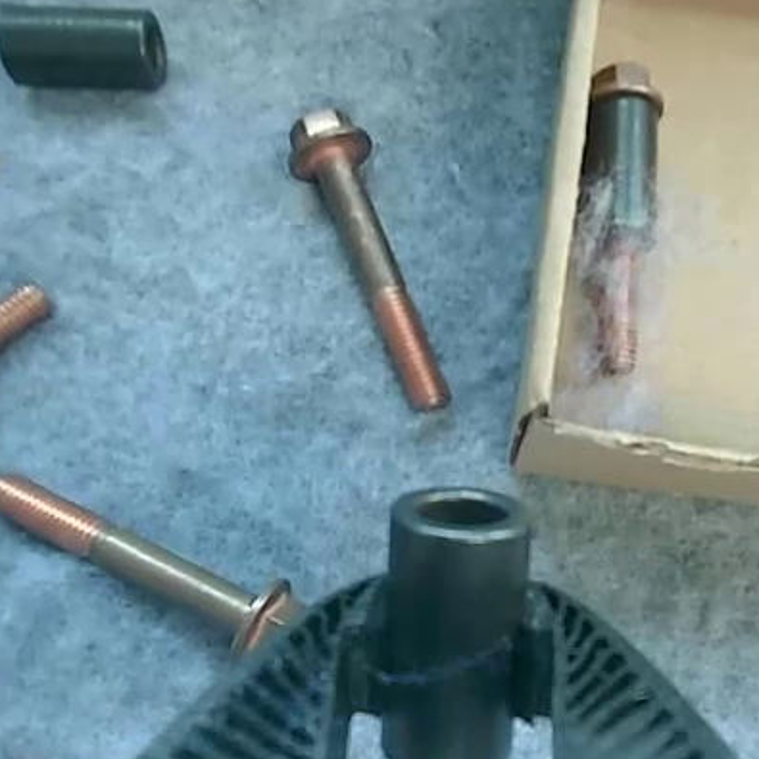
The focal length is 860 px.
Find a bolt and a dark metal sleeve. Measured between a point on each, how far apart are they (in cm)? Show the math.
Bolt: pixel (331, 146), depth ≈ 20.4 cm
Dark metal sleeve: pixel (54, 47), depth ≈ 20.5 cm
Offset across the image ≈ 6.9 cm
Depth offset = 20.5 - 20.4 = 0.1 cm
Straight-line distance = sqrt(offset across the image^2 + depth offset^2) = sqrt(6.9^2 + 0.1^2) = 6.9 cm
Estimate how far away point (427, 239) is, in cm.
21.4
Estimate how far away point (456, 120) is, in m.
0.22
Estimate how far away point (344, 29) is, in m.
0.23
